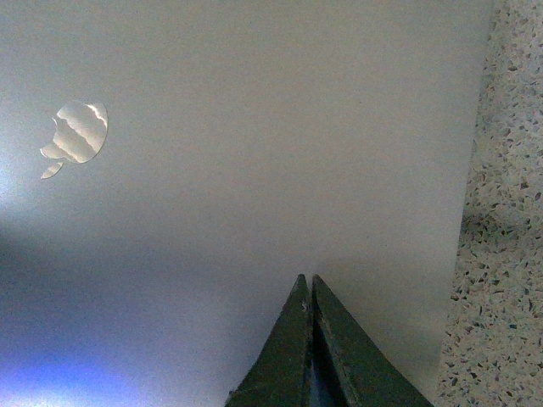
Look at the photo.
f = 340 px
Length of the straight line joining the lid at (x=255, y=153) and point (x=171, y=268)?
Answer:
0.046 m
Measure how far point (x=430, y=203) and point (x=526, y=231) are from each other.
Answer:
0.049 m
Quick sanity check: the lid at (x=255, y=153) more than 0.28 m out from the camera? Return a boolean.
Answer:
false
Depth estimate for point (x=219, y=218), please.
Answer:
0.109 m
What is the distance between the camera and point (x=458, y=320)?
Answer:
0.128 m
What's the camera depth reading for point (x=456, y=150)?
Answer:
0.115 m
